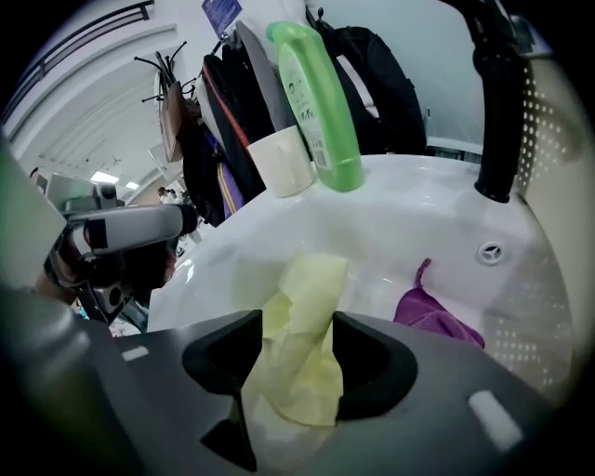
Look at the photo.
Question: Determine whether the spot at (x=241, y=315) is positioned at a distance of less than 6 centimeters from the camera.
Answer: no

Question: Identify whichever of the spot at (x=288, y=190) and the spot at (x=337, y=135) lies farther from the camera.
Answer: the spot at (x=288, y=190)

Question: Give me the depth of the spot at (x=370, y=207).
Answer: 14.5 centimeters

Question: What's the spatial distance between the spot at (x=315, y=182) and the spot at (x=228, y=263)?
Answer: 17.4 centimeters

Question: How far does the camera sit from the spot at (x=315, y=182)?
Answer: 21.1 centimeters

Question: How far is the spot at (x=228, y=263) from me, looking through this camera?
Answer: 16.9 centimeters

